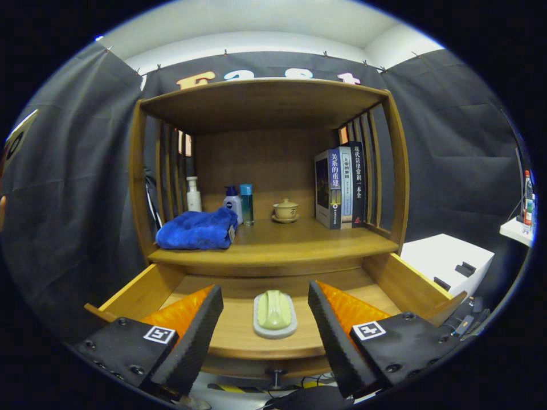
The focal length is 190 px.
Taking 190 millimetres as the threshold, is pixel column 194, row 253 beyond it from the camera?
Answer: Yes
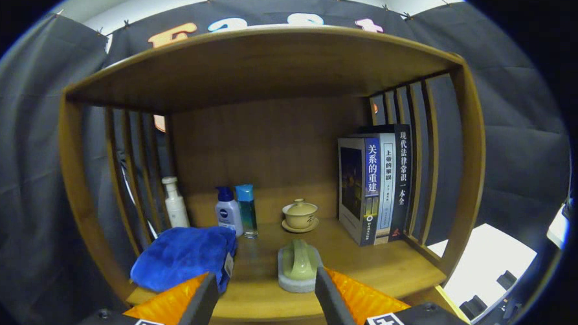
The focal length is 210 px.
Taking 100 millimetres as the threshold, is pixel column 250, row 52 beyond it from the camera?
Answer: Yes
